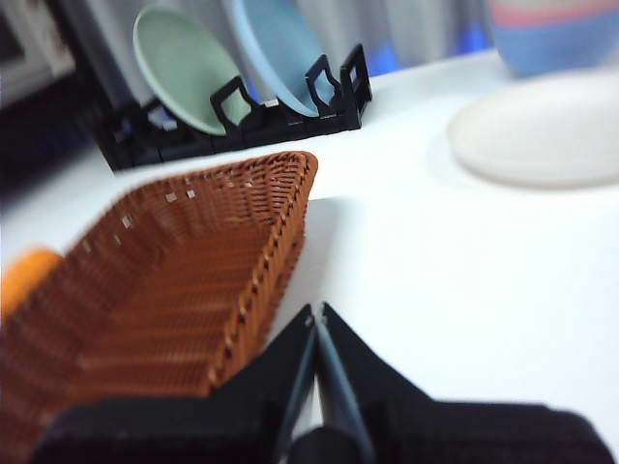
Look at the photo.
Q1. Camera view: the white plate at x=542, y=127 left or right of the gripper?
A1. Right

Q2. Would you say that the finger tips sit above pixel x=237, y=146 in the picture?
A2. No

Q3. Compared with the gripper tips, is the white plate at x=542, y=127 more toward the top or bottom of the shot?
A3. Top

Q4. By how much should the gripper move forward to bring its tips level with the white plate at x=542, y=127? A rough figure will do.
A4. 310 millimeters

